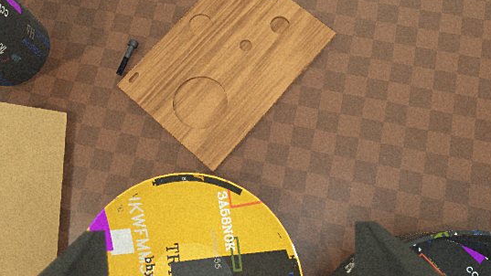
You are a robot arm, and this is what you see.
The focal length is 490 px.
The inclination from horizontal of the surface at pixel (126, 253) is 36°.
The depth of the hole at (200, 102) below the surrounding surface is 0.4 cm.
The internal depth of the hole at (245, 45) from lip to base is 0.4 cm.
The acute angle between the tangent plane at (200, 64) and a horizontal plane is 0°.
